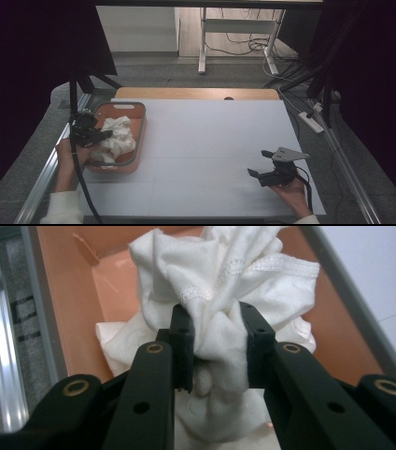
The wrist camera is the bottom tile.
Prompt: the white cloth at (224, 296) further from lens than the spot at pixel (155, 384)
Answer yes or no.
Response: Yes

Prompt: Need depth of the spot at pixel (272, 412) from the camera.
Response: 3.2 in

Prompt: What's the camera's distance to the spot at pixel (356, 330)?
Response: 5.2 in

Prompt: depth of the spot at pixel (360, 240)
Response: 9.7 in

Prompt: Which lies at the greater depth: the spot at pixel (132, 304) or the spot at pixel (199, 317)?
Response: The spot at pixel (132, 304)

Prompt: If I drew a straight line from the spot at pixel (155, 384) to the white cloth at (224, 296), how long would it be?
Response: 2.2 in

Prompt: Give the depth of the spot at pixel (197, 321) relative to the camera.
Response: 3.7 in

Prompt: Kindly provide the distance between the spot at pixel (272, 412) and the spot at pixel (197, 321).
Response: 2.0 in

